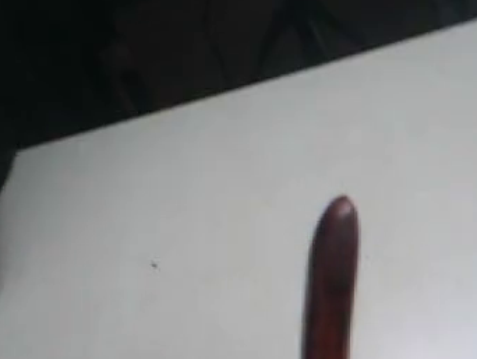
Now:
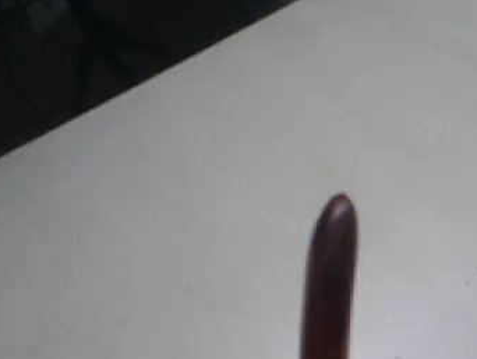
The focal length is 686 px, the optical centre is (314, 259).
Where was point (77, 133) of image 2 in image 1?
[278, 88]
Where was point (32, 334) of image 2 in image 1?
[208, 263]
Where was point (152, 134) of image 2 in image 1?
[351, 103]
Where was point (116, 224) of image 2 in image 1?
[303, 180]
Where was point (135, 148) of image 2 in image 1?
[333, 113]
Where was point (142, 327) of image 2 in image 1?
hidden
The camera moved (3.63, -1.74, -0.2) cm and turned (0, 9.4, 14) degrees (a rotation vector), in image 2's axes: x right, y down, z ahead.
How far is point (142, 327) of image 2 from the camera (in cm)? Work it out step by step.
In image 1: hidden, so can't triangulate
Depth by eye ≈ 38.5 cm
